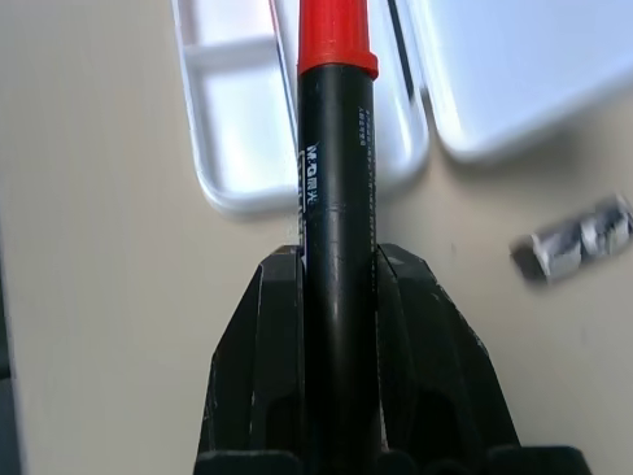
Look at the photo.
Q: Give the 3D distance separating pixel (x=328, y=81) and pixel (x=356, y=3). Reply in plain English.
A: The segment joining pixel (x=328, y=81) and pixel (x=356, y=3) has a length of 2.2cm.
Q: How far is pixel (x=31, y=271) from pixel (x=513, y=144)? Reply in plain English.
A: Pixel (x=31, y=271) and pixel (x=513, y=144) sit about 17.2cm from each other.
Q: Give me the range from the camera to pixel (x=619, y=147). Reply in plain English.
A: Pixel (x=619, y=147) appears at a camera distance of 19.8cm.
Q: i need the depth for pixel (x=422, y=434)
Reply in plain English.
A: Pixel (x=422, y=434) has a depth from the camera of 7.8cm.
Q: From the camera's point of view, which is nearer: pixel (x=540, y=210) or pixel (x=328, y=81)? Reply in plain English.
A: From the camera's viewpoint, the closer of pixel (x=540, y=210) and pixel (x=328, y=81) is pixel (x=328, y=81).
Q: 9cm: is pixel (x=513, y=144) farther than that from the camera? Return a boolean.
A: true
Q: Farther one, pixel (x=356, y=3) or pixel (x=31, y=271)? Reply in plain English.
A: Of pixel (x=356, y=3) and pixel (x=31, y=271), the one sitting further away is pixel (x=31, y=271).
